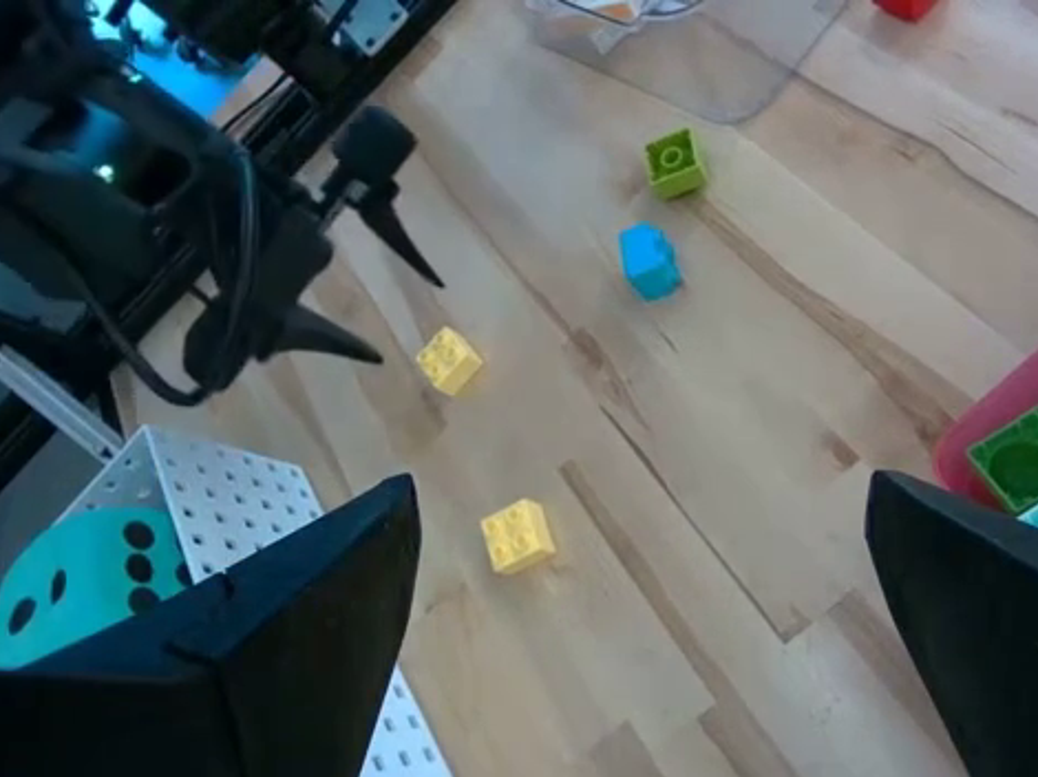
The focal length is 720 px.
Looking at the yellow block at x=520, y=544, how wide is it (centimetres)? About 3.5 centimetres across.
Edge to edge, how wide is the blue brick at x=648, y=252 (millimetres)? Somewhere near 30 millimetres.
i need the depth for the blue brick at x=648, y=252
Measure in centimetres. It's about 40.9 centimetres away.
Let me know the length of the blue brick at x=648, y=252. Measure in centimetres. It measures roughly 4.5 centimetres.
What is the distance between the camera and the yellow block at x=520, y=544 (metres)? About 0.402 metres.
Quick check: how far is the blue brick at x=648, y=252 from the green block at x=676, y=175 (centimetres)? Around 5.7 centimetres, point to point.
